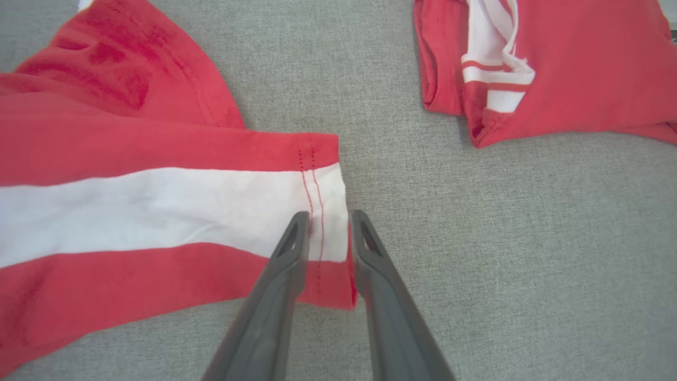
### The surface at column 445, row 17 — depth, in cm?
17 centimetres.

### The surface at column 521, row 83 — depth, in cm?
12 centimetres.

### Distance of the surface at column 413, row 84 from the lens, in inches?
7 inches.

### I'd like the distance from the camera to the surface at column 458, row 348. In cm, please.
13 centimetres.

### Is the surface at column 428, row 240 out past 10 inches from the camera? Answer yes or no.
No.

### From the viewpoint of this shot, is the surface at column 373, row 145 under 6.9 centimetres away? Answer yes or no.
No.

